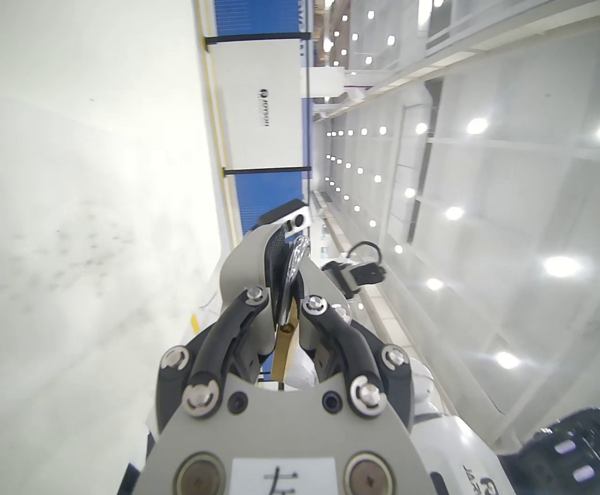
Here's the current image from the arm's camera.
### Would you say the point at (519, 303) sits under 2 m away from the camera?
Nope

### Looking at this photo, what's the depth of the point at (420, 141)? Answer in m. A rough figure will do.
7.9 m

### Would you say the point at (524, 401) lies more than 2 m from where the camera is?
Yep

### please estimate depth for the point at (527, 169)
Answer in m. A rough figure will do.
4.6 m

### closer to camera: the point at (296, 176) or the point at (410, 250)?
The point at (296, 176)

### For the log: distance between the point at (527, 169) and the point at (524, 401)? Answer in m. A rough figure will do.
5.1 m

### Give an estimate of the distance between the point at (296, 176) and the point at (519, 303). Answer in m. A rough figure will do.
6.1 m

